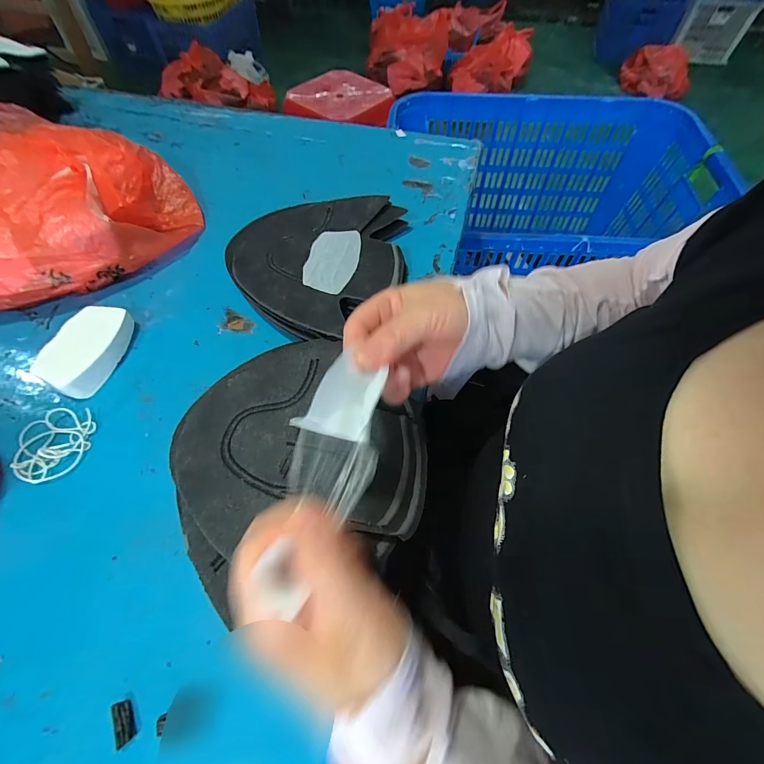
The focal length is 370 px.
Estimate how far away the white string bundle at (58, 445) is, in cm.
33.3
